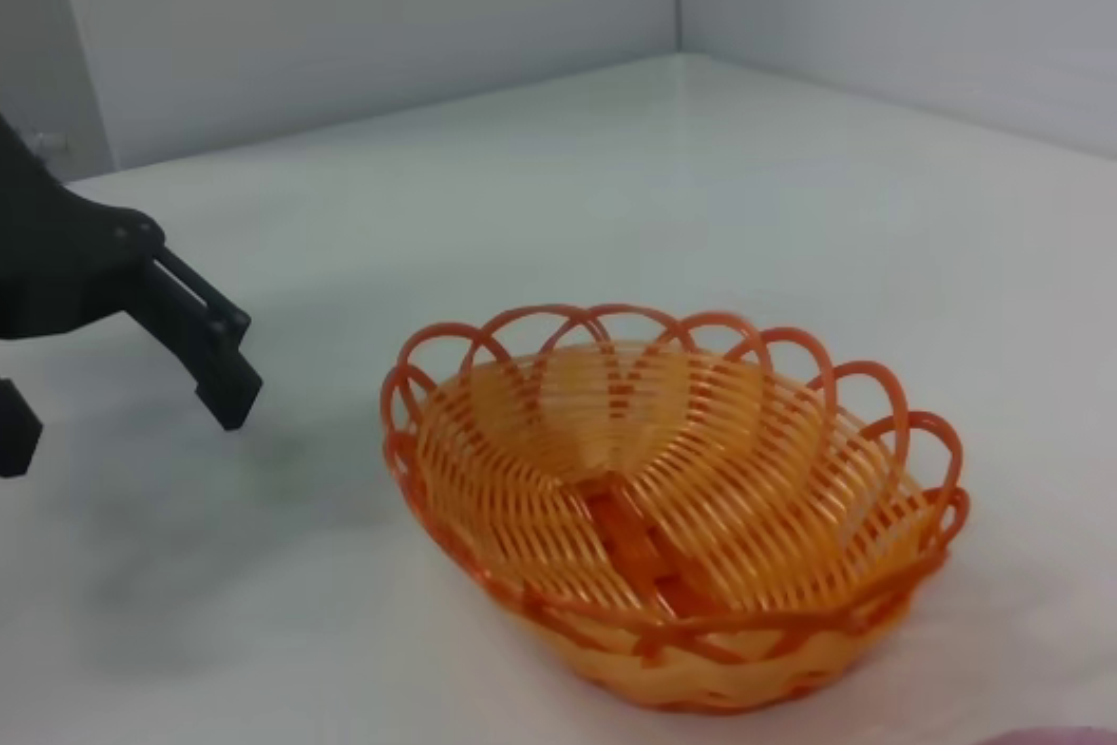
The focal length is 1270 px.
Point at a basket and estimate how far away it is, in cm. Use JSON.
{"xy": [674, 494], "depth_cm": 34.8}
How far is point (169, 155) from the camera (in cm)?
81.6
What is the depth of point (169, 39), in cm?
78.9
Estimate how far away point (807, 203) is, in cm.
57.5
